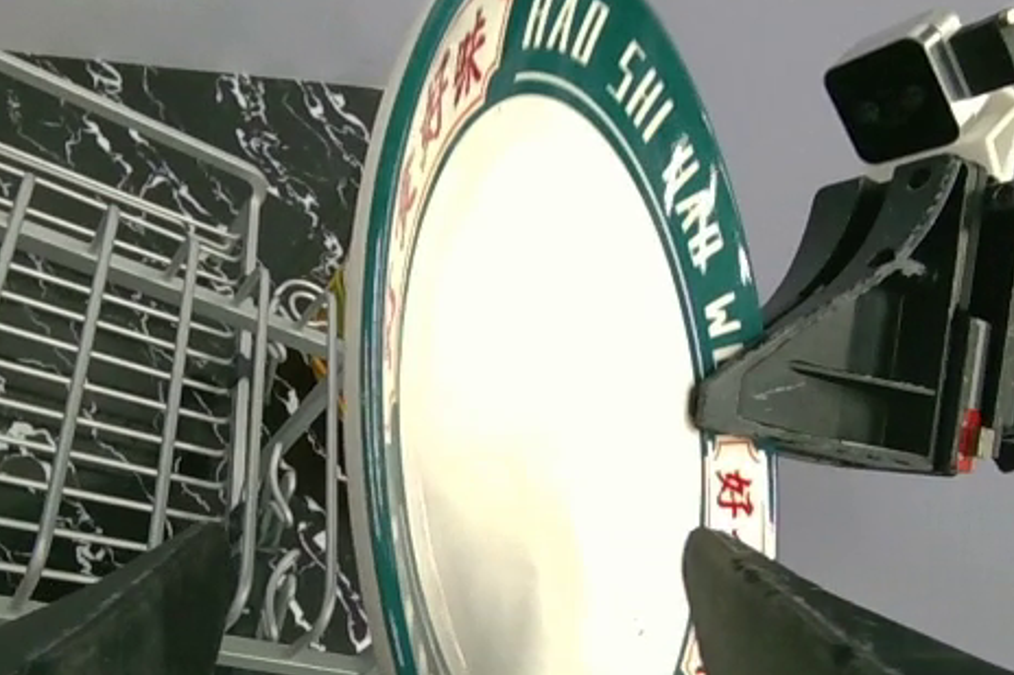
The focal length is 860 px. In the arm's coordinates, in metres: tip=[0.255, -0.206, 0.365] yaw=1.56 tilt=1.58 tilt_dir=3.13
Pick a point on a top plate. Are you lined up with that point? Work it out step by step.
Top plate: pixel (549, 274)
Where the gripper would land if it went straight down: (449, 554)
Gap right in the picture ≈ 0.013 m
Gap up in the picture ≈ 0.069 m
Picture right, in the arm's axes = (cos(yaw), sin(yaw)) = (cos(1.56), sin(1.56)) = (0.011, 1.000)
Picture up, in the arm's axes = (-sin(yaw), cos(yaw)) = (-1.000, 0.011)
Move = gap right × picture right + gap up × picture up = 0.013 × (0.011, 1.000) + 0.069 × (-1.000, 0.011) = (-0.069, 0.014) m
Target = tip + move = (0.255, -0.206) + (-0.069, 0.014) = (0.186, -0.192) m
Distance to move = √((-0.069)² + 0.014²) = 0.070 m
Lined up (within 0.02 m)? 0.070 ≥ 0.02, so no
